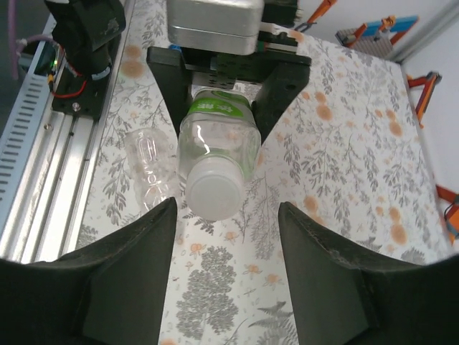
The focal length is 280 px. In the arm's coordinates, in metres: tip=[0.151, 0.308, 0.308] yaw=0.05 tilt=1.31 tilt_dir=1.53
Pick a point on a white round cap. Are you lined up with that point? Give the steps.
White round cap: pixel (213, 195)
Where the gripper would land if it went straight down: (223, 211)
Gap right in the image ~ -0.007 m
Gap up in the image ~ 0.007 m
Image right, in the arm's axes = (cos(yaw), sin(yaw)) = (cos(0.05), sin(0.05)) = (0.999, 0.050)
Image up, in the arm's axes = (-sin(yaw), cos(yaw)) = (-0.050, 0.999)
Move = gap right * image right + gap up * image up = -0.007 * (0.999, 0.050) + 0.007 * (-0.050, 0.999) = (-0.007, 0.007) m
Goal = tip + move = (0.151, 0.308) + (-0.007, 0.007) = (0.144, 0.315) m
Distance to move = sqrt((-0.007)**2 + 0.007**2) = 0.010 m
Lined up (within 0.02 m)? 0.010 < 0.02, so yes
